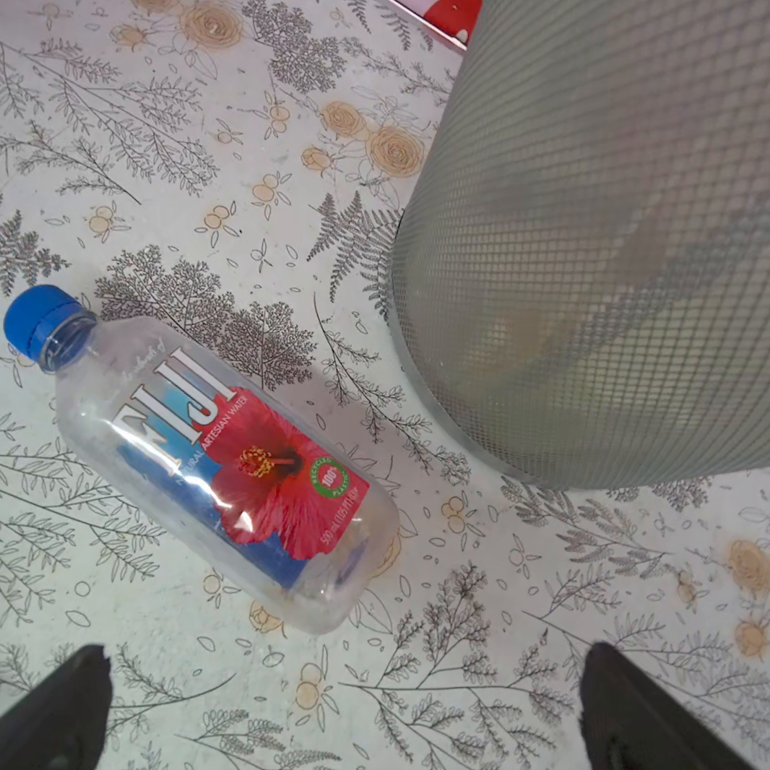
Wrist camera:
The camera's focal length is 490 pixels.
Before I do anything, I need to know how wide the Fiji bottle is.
About 62 millimetres.

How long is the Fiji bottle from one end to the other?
About 180 millimetres.

